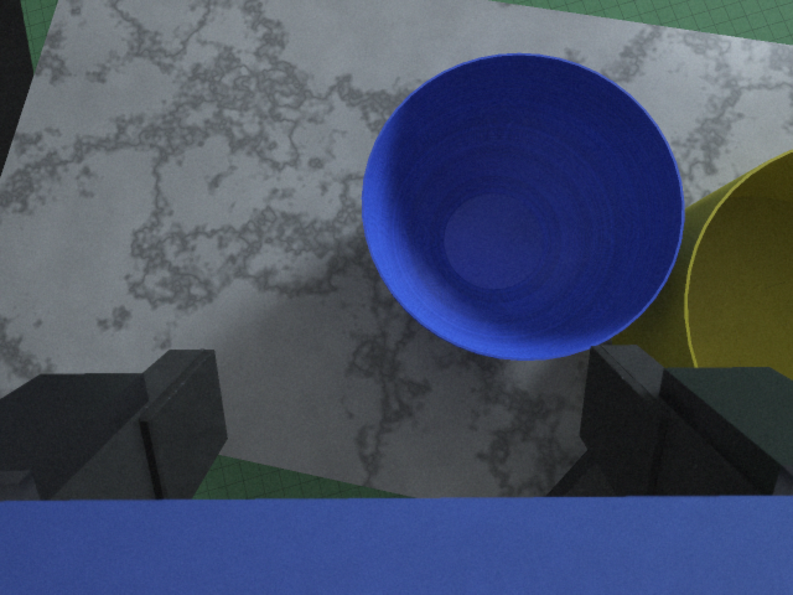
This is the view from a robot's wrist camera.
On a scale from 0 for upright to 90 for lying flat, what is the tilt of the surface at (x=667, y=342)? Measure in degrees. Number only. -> 0
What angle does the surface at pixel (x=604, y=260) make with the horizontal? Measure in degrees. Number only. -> 54
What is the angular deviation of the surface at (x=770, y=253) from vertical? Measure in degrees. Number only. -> 90
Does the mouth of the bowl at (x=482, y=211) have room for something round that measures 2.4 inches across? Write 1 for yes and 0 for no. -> 1
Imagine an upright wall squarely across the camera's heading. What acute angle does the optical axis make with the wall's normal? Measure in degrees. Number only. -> 82
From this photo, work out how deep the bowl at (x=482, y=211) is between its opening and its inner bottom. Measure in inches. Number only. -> 2.6
